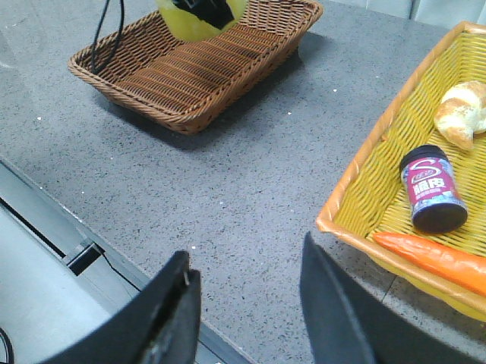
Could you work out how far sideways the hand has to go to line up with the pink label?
174 mm to the right.
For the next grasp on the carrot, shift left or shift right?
Right.
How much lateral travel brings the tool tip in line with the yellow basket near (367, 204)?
119 mm to the right.
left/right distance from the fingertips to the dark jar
175 mm to the right.
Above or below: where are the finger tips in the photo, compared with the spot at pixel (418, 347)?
Above.
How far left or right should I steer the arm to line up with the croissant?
240 mm to the right.
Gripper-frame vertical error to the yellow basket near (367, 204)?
87 mm down.
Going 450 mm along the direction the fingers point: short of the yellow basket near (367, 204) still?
No.
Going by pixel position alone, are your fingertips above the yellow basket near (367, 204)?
No.
